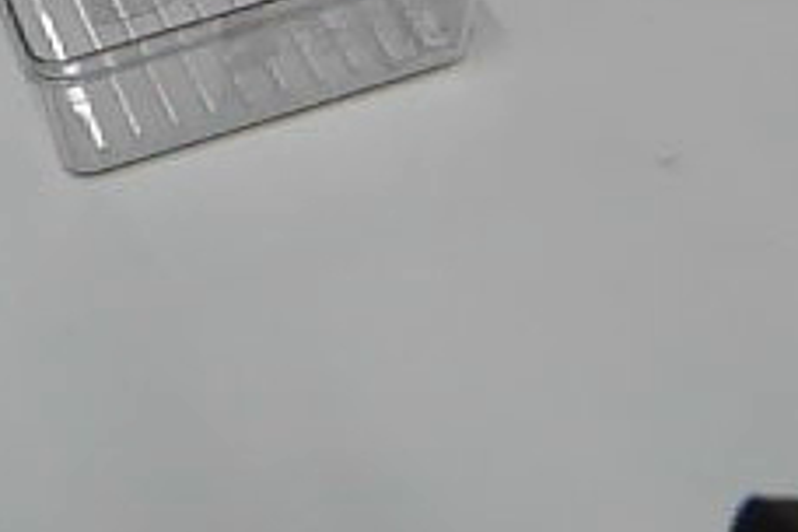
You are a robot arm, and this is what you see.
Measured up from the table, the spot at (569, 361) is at 0.0cm.
